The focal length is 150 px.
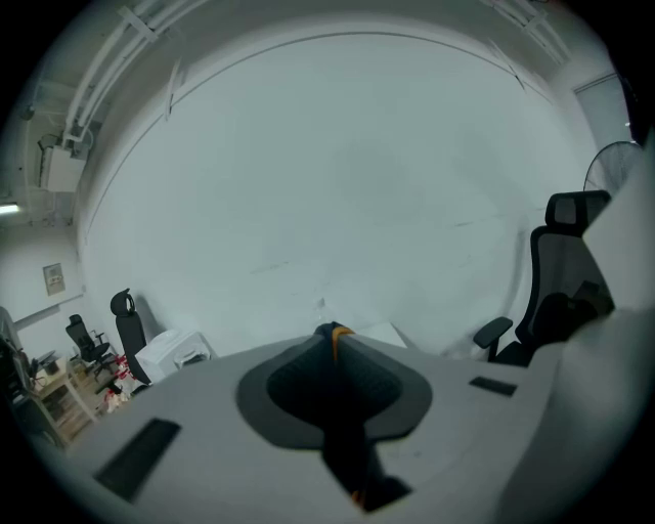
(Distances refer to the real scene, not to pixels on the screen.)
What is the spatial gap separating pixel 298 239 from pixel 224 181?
378mm

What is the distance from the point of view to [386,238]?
1.625 feet

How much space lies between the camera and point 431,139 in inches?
16.29

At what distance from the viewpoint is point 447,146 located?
16.23 inches

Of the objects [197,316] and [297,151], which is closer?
[297,151]

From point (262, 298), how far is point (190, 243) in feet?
1.360

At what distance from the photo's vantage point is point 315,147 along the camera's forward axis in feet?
1.480

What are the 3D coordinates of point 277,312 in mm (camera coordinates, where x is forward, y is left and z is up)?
(572, 197, -201)

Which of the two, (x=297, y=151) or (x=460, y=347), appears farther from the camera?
(x=460, y=347)

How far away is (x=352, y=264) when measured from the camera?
51.9 cm

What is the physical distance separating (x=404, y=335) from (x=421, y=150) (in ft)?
2.313

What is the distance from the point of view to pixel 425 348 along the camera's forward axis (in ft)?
1.841

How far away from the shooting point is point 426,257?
49.6 cm

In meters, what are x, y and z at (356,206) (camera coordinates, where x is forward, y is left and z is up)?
(0.482, -0.093, 0.181)

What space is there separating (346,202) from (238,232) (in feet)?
1.323

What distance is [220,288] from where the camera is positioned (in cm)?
57.3
